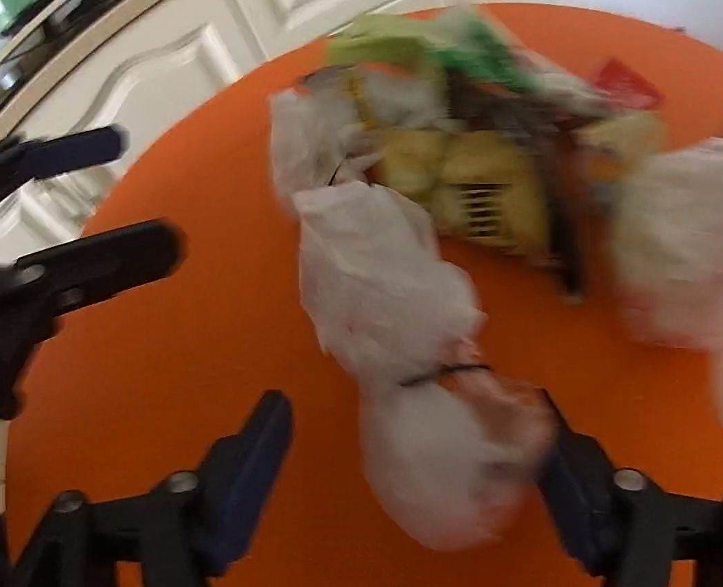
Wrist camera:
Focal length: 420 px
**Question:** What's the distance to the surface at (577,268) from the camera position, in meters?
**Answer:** Around 0.126 m.

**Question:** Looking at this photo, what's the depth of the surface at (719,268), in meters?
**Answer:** Maybe 0.077 m.

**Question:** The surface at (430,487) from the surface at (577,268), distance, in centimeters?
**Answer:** They're about 8.5 cm apart.

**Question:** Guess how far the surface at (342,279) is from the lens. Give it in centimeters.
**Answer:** The camera is 11.7 cm from the surface at (342,279).

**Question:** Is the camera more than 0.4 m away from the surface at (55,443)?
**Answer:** no

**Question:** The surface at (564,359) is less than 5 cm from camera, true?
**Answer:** no

